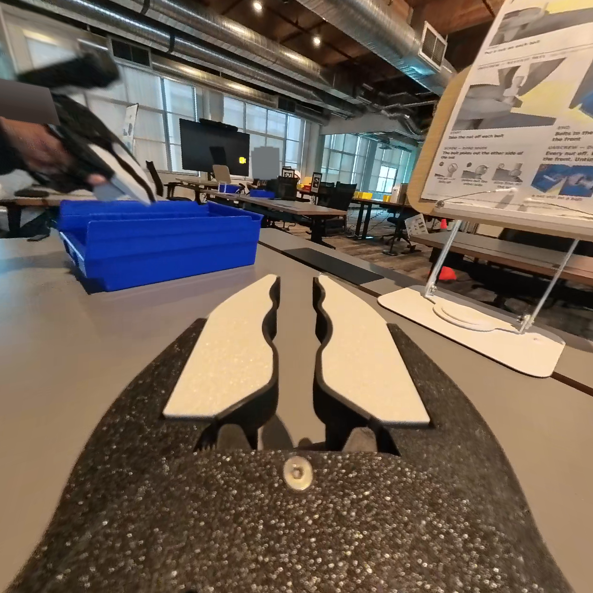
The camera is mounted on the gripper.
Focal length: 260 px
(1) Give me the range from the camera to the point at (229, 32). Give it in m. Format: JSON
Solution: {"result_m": 3.89}
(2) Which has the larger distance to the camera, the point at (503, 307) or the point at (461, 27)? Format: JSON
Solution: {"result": "point at (461, 27)"}
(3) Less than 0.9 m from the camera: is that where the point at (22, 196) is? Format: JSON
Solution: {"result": false}
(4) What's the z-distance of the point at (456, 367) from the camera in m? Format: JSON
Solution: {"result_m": 0.29}
